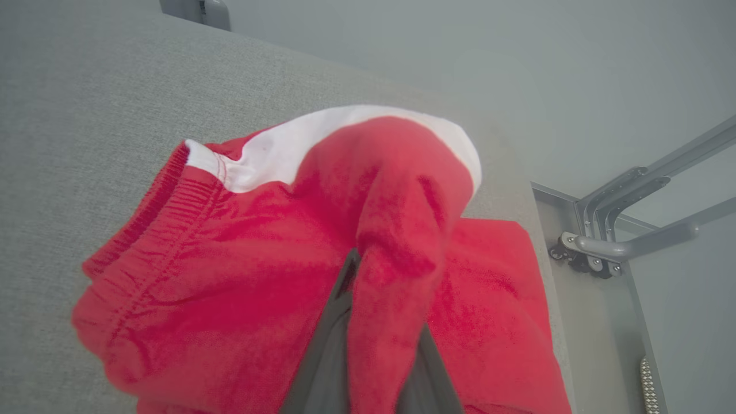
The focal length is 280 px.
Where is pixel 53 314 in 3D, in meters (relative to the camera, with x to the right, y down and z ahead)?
(-0.151, 0.053, 0.128)

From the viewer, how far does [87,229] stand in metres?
0.15

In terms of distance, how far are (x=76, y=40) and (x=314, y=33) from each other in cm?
38.4

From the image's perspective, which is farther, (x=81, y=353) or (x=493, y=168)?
(x=493, y=168)

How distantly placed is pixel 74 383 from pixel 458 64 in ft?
2.03

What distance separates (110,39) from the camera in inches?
8.72

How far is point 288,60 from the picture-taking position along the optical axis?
0.907ft

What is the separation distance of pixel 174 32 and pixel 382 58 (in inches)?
14.91

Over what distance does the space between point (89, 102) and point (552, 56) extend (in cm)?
63.0

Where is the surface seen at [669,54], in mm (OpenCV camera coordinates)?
(501, -250, 433)

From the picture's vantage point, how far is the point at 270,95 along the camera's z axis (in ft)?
0.79

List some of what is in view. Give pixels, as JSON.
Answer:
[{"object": "metal folding leg bracket", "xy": [610, 236]}, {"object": "garment", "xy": [230, 270]}]

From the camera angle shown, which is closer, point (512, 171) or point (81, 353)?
point (81, 353)

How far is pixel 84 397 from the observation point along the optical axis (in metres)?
0.12

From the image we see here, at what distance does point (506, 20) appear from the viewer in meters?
0.45

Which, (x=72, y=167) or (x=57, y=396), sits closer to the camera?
(x=57, y=396)

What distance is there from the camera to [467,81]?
0.56m

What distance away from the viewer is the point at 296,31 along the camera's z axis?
20.44 inches
